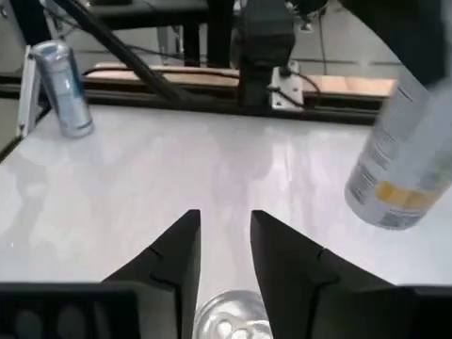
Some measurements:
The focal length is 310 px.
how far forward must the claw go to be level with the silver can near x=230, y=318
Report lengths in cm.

Roughly 2.8 cm

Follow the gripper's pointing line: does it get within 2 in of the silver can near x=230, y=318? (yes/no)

No

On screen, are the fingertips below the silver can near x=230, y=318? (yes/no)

No

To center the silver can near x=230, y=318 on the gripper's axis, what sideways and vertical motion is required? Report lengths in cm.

Right: 0.6 cm and down: 7.5 cm

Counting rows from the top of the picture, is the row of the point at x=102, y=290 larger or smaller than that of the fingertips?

Larger

